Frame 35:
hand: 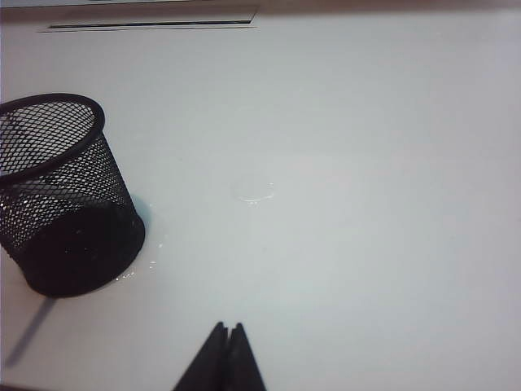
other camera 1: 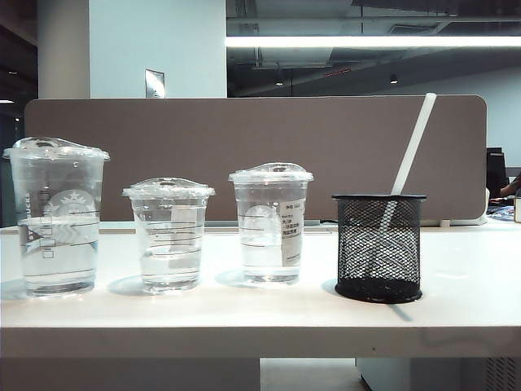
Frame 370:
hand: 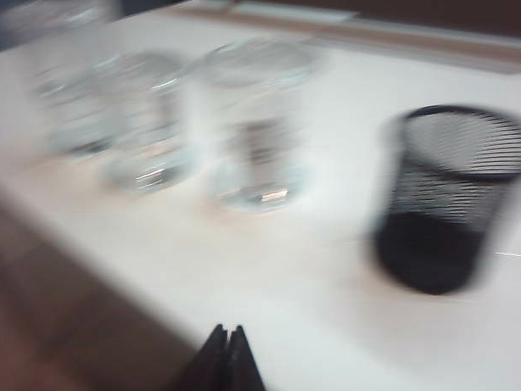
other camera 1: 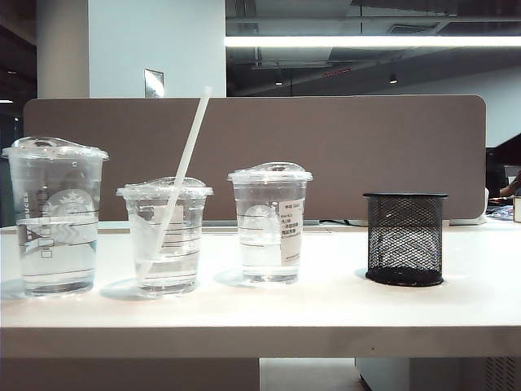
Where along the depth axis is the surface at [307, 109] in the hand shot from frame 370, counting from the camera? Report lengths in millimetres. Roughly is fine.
493
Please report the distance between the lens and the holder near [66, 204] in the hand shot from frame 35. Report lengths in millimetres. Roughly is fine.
205
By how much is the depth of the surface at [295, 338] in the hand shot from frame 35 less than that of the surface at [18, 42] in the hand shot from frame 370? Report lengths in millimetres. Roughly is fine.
146
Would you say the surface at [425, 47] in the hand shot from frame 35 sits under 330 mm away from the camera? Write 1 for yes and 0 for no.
0
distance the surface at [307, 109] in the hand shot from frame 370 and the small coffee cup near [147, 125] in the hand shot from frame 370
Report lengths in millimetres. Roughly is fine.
228
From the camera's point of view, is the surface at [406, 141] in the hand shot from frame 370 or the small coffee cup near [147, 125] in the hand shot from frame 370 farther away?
small coffee cup near [147, 125] in the hand shot from frame 370
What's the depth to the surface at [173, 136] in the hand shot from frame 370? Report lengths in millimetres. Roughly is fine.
355
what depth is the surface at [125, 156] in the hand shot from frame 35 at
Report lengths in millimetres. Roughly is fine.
350
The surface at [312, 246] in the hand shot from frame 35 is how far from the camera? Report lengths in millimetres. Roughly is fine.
255
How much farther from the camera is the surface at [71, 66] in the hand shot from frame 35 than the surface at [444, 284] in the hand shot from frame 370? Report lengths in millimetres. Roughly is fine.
263
